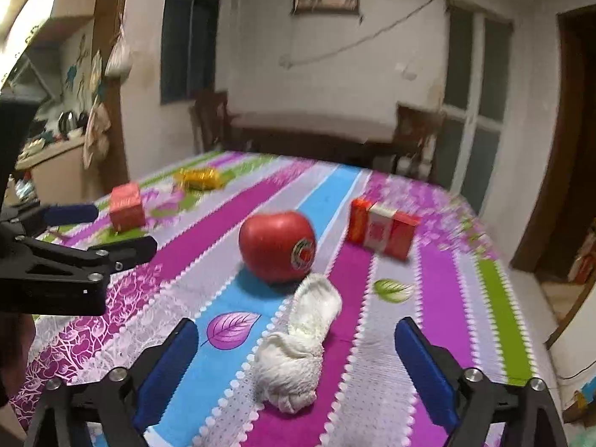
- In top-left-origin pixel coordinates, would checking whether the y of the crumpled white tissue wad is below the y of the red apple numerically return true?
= no
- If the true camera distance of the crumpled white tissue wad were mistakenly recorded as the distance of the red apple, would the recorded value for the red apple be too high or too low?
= too low
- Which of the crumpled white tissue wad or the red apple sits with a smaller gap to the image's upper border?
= the red apple
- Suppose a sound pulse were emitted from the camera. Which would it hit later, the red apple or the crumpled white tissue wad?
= the red apple
